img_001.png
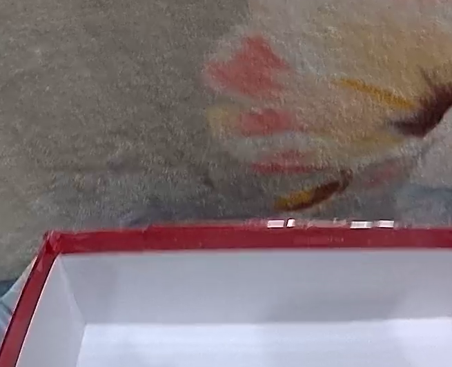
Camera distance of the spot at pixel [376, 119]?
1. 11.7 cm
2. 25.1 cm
2.
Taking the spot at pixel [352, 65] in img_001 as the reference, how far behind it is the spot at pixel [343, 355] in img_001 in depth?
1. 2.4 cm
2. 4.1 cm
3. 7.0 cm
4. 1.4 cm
2.
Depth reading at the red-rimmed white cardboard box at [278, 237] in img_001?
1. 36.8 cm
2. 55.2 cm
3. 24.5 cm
3.
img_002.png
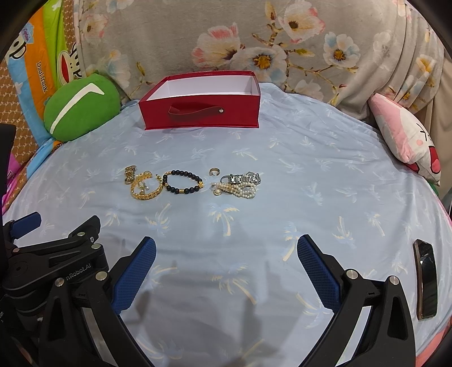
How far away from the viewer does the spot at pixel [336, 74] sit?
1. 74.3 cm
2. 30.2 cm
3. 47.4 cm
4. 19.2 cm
3.
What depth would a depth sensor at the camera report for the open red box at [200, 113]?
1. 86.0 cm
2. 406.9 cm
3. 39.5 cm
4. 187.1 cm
3.
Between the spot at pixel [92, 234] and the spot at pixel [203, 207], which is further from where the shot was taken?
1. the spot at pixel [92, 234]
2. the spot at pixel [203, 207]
2.
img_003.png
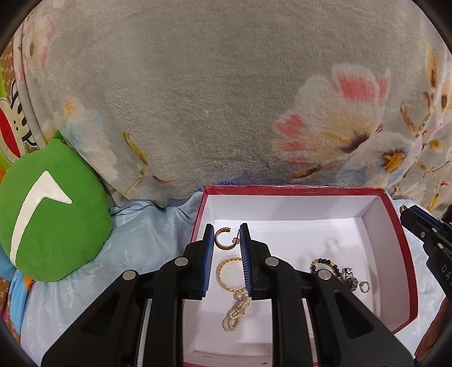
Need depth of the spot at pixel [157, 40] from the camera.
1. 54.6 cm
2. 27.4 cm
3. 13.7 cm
3.
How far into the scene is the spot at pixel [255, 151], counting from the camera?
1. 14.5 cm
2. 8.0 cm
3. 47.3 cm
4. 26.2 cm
4.
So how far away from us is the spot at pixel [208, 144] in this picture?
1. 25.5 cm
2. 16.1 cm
1.
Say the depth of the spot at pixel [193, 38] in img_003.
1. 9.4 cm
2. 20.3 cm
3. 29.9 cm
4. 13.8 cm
4.
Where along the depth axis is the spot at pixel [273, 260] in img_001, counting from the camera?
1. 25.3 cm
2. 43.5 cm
1.
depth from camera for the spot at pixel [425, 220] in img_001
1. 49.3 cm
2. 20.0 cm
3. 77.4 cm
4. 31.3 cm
4.
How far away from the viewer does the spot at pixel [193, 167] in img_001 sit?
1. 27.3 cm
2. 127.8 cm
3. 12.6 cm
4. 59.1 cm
1.
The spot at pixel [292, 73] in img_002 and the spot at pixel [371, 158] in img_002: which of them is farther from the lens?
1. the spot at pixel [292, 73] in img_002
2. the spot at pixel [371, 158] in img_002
1.
